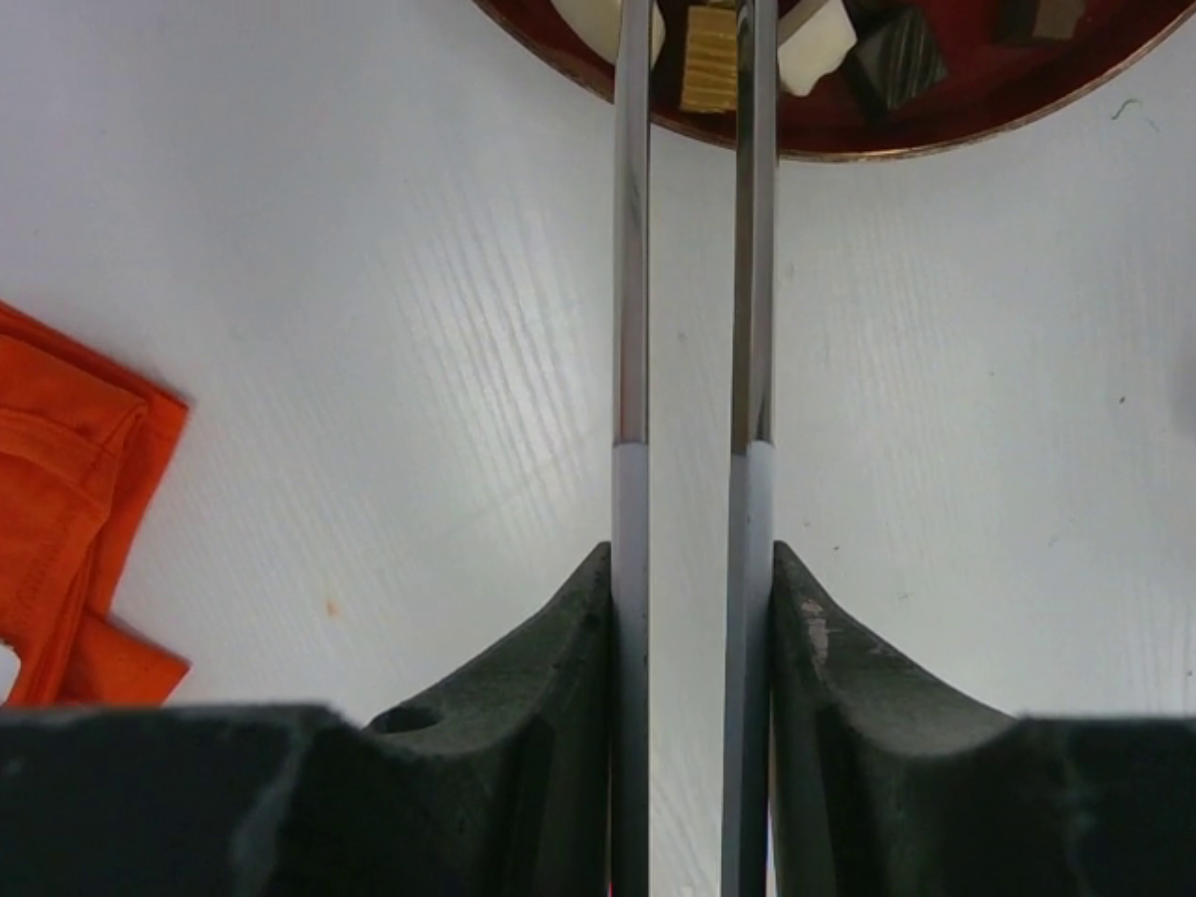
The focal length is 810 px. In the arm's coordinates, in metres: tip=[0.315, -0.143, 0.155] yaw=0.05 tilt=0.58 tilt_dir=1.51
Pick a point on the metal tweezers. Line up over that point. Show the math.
Metal tweezers: at (742, 851)
Where the gripper would land: (666, 383)
Offset right in the picture ≈ 0.004 m
Offset up in the picture ≈ -0.023 m
Picture right, in the arm's axes = (cos(yaw), sin(yaw)) = (cos(0.05), sin(0.05)) = (0.999, 0.050)
Picture up, in the arm's axes = (-sin(yaw), cos(yaw)) = (-0.050, 0.999)
Move = offset right * picture right + offset up * picture up = 0.004 * (0.999, 0.050) + (-0.023) * (-0.050, 0.999) = (0.005, -0.023) m
Target = tip + move = (0.315, -0.143) + (0.005, -0.023) = (0.320, -0.166) m
Length of the move = sqrt(0.005^2 + (-0.023)^2) = 0.024 m
Lined up to begin with (within 0.02 m)? 0.024 >= 0.02, so no
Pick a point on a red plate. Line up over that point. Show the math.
Red plate: at (1008, 85)
Where the gripper would land: (666, 383)
Offset right in the picture ≈ 0.111 m
Offset up in the picture ≈ 0.097 m
Picture right, in the arm's axes = (cos(yaw), sin(yaw)) = (cos(0.05), sin(0.05)) = (0.999, 0.050)
Picture up, in the arm's axes = (-sin(yaw), cos(yaw)) = (-0.050, 0.999)
Move = offset right * picture right + offset up * picture up = 0.111 * (0.999, 0.050) + 0.097 * (-0.050, 0.999) = (0.106, 0.102) m
Target = tip + move = (0.315, -0.143) + (0.106, 0.102) = (0.421, -0.041) m
Length of the move = sqrt(0.106^2 + 0.102^2) = 0.147 m
Lined up to begin with (within 0.02 m)? 0.147 >= 0.02, so no
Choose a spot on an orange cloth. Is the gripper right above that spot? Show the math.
Orange cloth: at (40, 434)
Where the gripper would land: (666, 383)
Offset right in the picture ≈ -0.192 m
Offset up in the picture ≈ -0.004 m
Picture right, in the arm's axes = (cos(yaw), sin(yaw)) = (cos(0.05), sin(0.05)) = (0.999, 0.050)
Picture up, in the arm's axes = (-sin(yaw), cos(yaw)) = (-0.050, 0.999)
Move = offset right * picture right + offset up * picture up = -0.192 * (0.999, 0.050) + (-0.004) * (-0.050, 0.999) = (-0.192, -0.014) m
Target = tip + move = (0.315, -0.143) + (-0.192, -0.014) = (0.123, -0.157) m
Length of the move = sqrt((-0.192)^2 + (-0.014)^2) = 0.193 m
Lined up (within 0.02 m)? 0.193 >= 0.02, so no
